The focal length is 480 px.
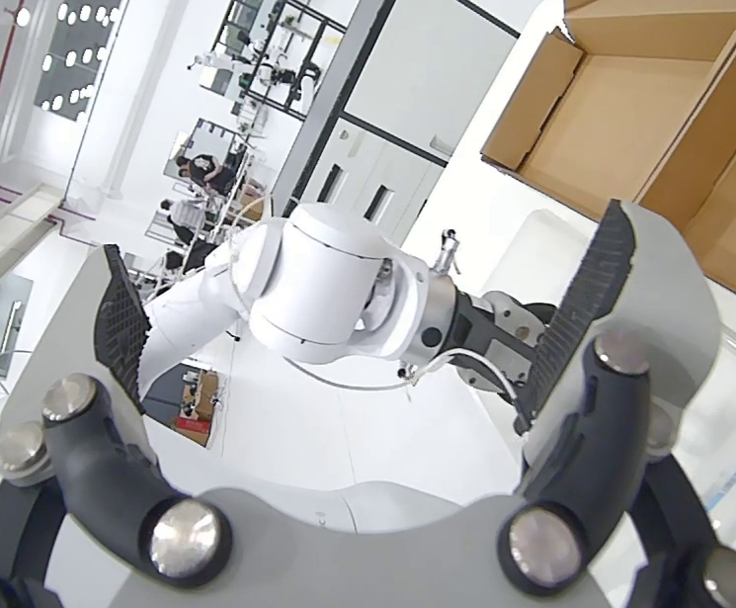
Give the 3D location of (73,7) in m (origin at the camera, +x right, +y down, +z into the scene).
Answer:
(-3.384, -3.308, 4.770)

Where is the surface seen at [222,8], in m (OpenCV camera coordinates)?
(-1.772, -3.435, 5.031)

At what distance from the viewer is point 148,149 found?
553.0 cm

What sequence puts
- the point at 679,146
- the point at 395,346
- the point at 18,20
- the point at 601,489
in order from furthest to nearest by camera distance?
the point at 18,20, the point at 679,146, the point at 395,346, the point at 601,489

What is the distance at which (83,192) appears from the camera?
5.664 m

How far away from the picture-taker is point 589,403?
0.074m

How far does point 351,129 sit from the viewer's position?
1.062 meters

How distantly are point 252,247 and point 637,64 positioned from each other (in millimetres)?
549

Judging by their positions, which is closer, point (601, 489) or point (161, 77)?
point (601, 489)

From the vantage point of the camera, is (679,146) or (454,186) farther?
(454,186)

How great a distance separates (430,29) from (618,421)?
1.159 meters

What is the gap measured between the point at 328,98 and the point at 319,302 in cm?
92.4

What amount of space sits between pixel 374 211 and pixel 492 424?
68.8 cm

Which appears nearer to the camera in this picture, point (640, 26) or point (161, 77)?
point (640, 26)

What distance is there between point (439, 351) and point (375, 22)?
909 millimetres

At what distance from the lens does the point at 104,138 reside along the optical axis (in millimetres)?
5454

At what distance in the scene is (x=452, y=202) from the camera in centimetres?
90.9

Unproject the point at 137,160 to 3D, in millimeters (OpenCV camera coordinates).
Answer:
(-2888, -1733, 5581)

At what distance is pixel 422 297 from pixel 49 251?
667.6cm

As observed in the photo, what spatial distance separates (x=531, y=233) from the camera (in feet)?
2.144

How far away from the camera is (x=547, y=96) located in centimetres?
66.9

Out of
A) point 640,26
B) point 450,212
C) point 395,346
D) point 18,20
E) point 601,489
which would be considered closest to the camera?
point 601,489

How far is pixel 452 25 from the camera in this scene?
3.378ft
